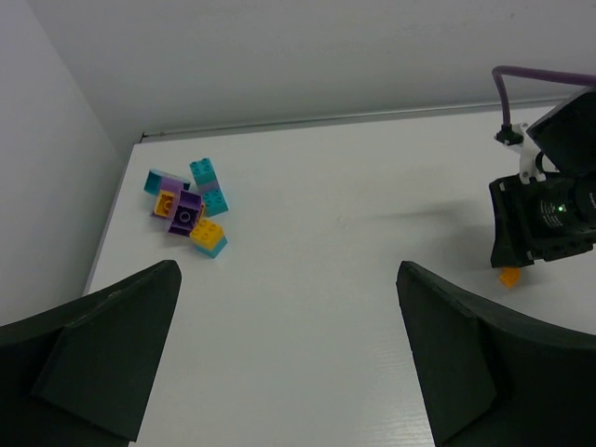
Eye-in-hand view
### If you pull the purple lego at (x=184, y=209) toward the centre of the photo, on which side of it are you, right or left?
Right.

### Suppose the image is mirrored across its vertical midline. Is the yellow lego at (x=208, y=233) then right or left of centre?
Right.

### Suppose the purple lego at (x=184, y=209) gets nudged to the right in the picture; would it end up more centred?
Yes.

